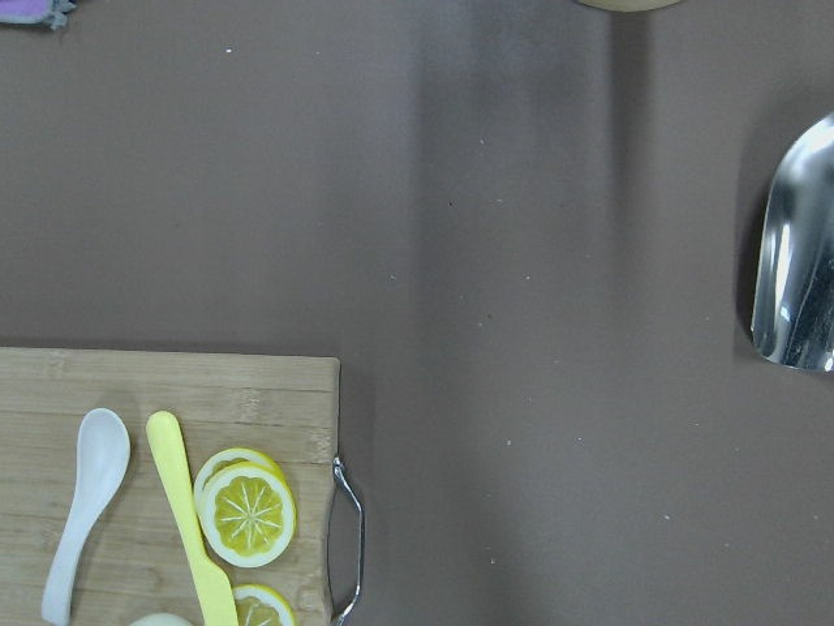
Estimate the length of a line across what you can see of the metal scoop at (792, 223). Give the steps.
Physical span ~ 12.5 cm
Opposite edges: (792, 145), (792, 367)
Apparent span = 367 - 145 = 222 px
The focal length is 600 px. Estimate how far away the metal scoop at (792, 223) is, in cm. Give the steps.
Depth = focal length * physical span / apparent span = 600 * 12.5 / 222 = 33.8 cm
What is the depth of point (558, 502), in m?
0.371
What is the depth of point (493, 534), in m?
0.375
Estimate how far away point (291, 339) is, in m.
0.395
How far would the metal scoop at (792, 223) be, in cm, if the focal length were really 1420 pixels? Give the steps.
Depth = focal length * physical span / apparent span = 1420 * 12.5 / 222 = 80.0 cm
